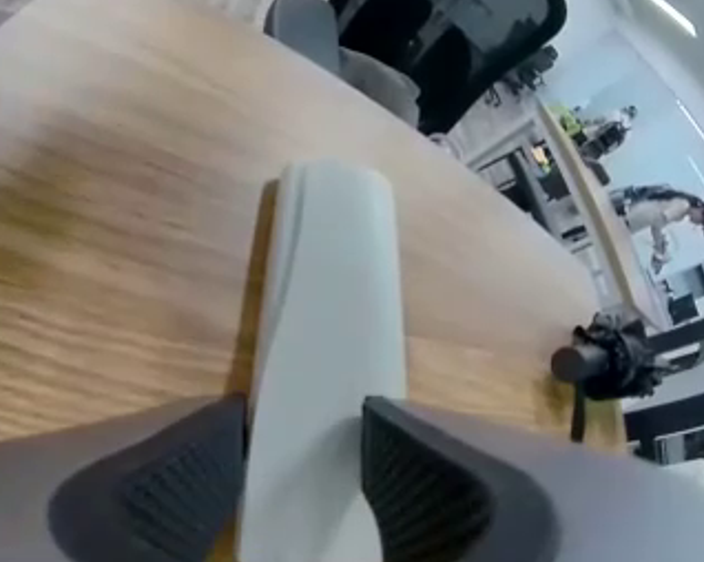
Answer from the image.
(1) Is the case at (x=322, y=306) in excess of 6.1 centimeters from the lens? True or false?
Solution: true
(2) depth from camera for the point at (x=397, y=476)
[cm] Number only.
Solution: 9.8
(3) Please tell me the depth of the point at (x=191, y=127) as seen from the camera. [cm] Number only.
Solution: 13.4
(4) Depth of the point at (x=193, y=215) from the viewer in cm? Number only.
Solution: 12.4
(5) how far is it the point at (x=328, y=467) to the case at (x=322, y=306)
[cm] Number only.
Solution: 6.4
